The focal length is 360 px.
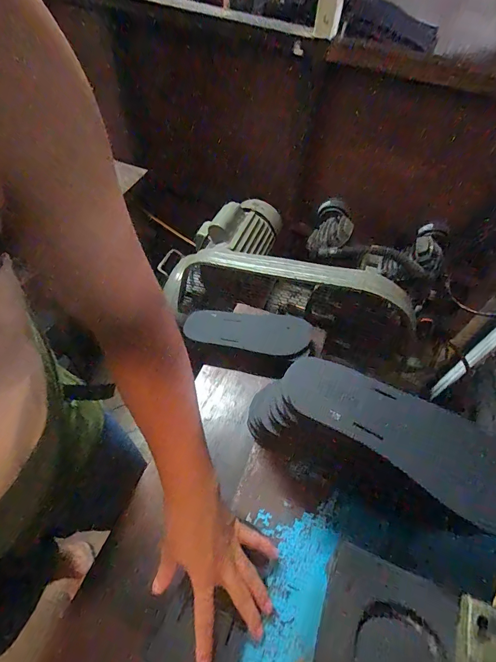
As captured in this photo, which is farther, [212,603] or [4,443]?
[212,603]

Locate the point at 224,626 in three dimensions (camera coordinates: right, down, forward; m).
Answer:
(-0.027, 0.340, 0.415)

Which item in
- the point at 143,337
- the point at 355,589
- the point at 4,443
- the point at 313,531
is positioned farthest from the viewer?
the point at 313,531

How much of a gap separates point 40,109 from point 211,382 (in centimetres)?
63.5

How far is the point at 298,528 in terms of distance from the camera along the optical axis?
1.607 ft

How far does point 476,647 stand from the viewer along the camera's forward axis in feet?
0.74

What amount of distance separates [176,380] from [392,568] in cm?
35.2

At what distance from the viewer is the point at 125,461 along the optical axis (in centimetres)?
52.8

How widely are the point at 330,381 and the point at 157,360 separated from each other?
229mm

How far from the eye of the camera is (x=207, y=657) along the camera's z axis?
1.289 ft

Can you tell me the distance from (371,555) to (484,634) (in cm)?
24.5

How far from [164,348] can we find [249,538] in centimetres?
26.8

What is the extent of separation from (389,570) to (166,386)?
354 millimetres

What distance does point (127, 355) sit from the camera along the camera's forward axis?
392 mm

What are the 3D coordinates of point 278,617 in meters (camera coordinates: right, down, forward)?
(0.037, 0.347, 0.436)

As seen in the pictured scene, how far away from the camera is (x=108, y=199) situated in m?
0.29

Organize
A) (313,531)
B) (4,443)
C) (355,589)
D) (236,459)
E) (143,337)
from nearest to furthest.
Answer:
(4,443)
(143,337)
(355,589)
(313,531)
(236,459)

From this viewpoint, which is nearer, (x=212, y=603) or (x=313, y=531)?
(x=212, y=603)

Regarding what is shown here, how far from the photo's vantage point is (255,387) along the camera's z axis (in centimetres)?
80.4

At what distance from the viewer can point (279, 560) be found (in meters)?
0.47

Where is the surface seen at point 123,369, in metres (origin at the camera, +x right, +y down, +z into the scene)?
(-0.138, 0.043, 0.400)

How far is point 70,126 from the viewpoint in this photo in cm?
25.1

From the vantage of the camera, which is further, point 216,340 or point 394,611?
point 216,340
